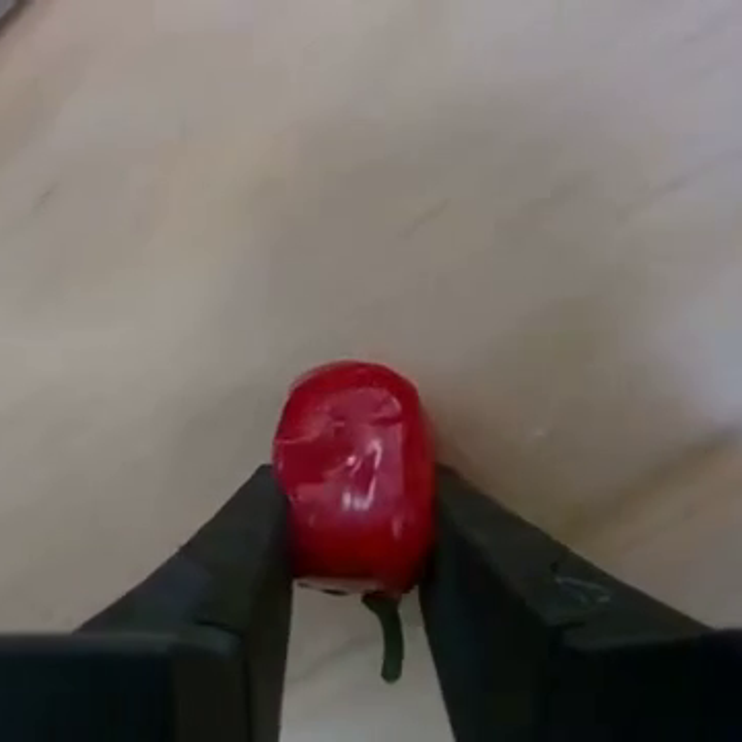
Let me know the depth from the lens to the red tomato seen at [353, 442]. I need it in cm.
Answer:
Maybe 9.2 centimetres.
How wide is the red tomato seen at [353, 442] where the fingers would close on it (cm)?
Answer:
I'd say 2.1 centimetres.
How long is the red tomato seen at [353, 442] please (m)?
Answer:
I'd guess 0.032 metres.
